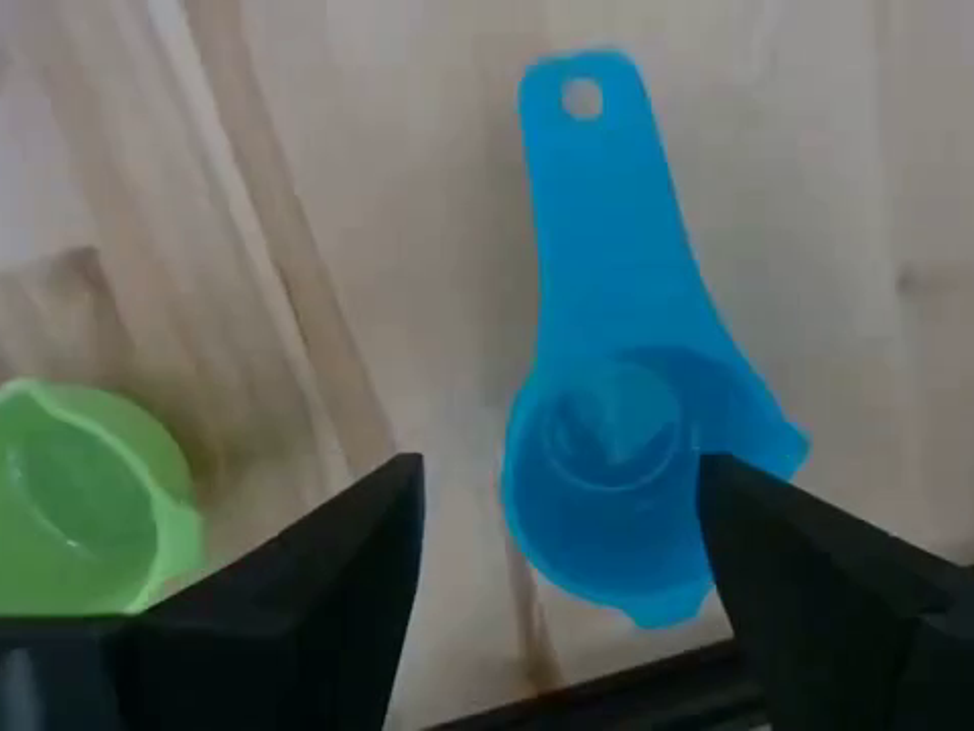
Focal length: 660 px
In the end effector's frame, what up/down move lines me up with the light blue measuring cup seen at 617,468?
down 0.027 m

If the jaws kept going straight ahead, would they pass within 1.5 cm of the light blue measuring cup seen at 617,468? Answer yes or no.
no

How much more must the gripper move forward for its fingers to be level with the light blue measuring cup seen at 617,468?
approximately 0.056 m

